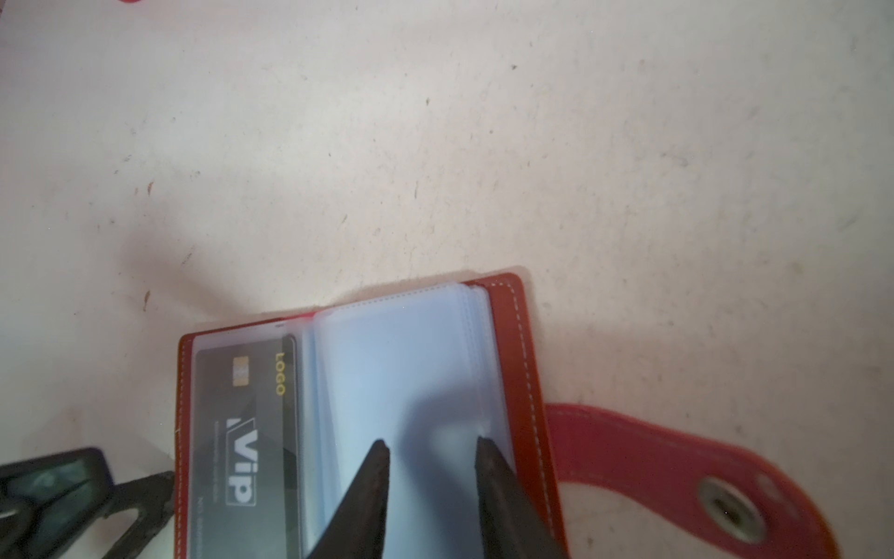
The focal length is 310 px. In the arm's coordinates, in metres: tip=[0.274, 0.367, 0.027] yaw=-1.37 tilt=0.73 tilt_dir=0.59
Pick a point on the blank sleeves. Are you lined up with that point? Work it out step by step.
Blank sleeves: pixel (401, 367)
Spot straight below the gripper: (442, 448)
Gap right in the image ≈ -0.014 m
Gap up in the image ≈ 0.024 m
Image right, in the arm's axes = (cos(yaw), sin(yaw)) = (cos(-1.37), sin(-1.37)) = (0.199, -0.980)
Image up, in the arm's axes = (-sin(yaw), cos(yaw)) = (0.980, 0.199)
Move = gap right × image right + gap up × image up = -0.014 × (0.199, -0.980) + 0.024 × (0.980, 0.199) = (0.021, 0.018) m
Target = tip + move = (0.274, 0.367) + (0.021, 0.018) = (0.295, 0.385) m
Length of the move = √(0.021² + 0.018²) = 0.028 m
Lined up (within 0.02 m)? 0.028 ≥ 0.02, so no
